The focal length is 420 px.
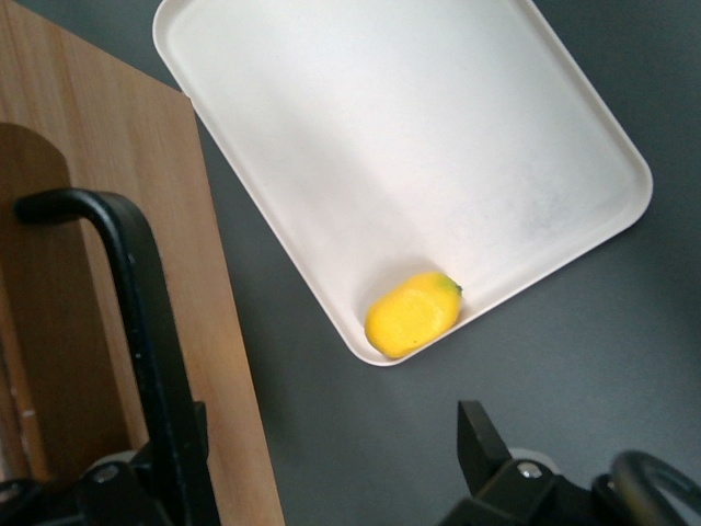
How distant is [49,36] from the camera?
154 mm

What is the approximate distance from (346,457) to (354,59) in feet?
1.155

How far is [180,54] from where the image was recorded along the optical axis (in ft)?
1.264

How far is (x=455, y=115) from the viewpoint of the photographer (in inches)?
13.23

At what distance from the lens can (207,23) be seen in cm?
37.6

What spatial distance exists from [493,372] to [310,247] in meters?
0.188

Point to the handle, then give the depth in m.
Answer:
[137,285], 0.104 m

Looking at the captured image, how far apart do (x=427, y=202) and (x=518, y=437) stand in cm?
21.1

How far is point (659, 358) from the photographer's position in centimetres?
32.0

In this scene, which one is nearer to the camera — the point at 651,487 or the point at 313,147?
the point at 651,487

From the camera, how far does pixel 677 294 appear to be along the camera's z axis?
313 mm

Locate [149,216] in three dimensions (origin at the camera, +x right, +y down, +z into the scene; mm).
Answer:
(-89, -20, 181)

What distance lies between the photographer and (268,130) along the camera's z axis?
1.221ft

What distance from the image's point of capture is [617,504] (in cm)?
8.4

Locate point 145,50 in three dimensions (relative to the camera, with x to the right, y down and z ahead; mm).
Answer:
(-199, -201, 395)

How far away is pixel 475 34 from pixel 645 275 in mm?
226

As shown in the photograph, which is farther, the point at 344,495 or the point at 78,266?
the point at 344,495

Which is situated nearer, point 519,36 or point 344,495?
point 519,36
